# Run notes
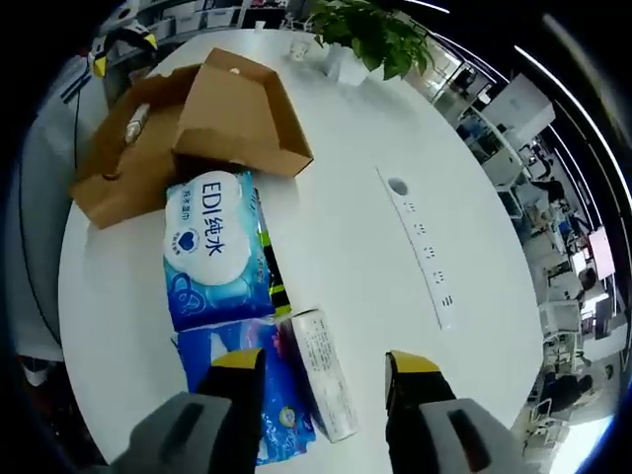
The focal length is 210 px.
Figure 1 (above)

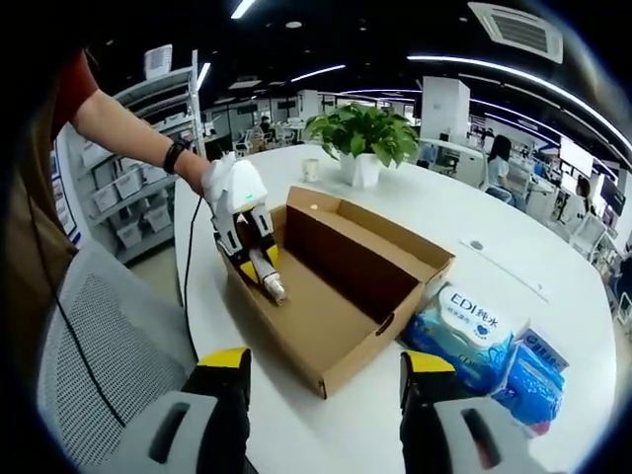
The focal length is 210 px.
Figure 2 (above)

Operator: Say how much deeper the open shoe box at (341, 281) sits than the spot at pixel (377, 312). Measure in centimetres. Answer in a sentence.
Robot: How much farther the open shoe box at (341, 281) is than the spot at pixel (377, 312) from the camera: 5.4 centimetres.
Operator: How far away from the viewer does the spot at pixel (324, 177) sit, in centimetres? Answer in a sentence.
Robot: The spot at pixel (324, 177) lies at roughly 81.6 centimetres from the camera.
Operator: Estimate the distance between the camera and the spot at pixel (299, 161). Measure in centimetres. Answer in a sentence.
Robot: The spot at pixel (299, 161) appears at a camera distance of 108.7 centimetres.
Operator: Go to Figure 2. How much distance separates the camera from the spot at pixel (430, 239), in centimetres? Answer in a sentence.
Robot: The estimated depth of the spot at pixel (430, 239) from the camera is 44.3 centimetres.
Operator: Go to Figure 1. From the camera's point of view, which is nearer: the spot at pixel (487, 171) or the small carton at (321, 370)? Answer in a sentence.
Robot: The spot at pixel (487, 171) and the small carton at (321, 370) differ in depth, and the closer of them is the small carton at (321, 370).
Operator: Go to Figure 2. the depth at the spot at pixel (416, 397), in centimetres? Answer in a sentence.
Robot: The z-distance from the camera to the spot at pixel (416, 397) is 6.1 centimetres.
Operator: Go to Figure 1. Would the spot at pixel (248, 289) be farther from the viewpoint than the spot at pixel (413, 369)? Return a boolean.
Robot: true
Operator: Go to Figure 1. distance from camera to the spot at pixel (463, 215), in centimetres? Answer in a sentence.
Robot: The spot at pixel (463, 215) has a depth from the camera of 39.4 centimetres.
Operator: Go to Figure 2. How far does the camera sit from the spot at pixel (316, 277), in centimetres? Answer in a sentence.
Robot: From the lens, the spot at pixel (316, 277) is about 35.2 centimetres away.
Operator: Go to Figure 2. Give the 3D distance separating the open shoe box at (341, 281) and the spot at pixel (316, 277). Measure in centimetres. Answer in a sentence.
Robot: From the open shoe box at (341, 281) to the spot at pixel (316, 277) it is 4.3 centimetres.
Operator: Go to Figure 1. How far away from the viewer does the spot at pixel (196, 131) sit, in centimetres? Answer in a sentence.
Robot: The z-distance from the camera to the spot at pixel (196, 131) is 12.8 centimetres.
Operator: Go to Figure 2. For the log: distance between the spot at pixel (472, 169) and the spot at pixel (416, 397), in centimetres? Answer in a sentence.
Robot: The real-world distance between the spot at pixel (472, 169) and the spot at pixel (416, 397) is approximately 326.4 centimetres.
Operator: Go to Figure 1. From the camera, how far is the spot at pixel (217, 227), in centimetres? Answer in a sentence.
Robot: The spot at pixel (217, 227) is at a depth of 14.9 centimetres.
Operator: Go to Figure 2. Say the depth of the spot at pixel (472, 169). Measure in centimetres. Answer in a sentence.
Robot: The depth of the spot at pixel (472, 169) is 224.6 centimetres.
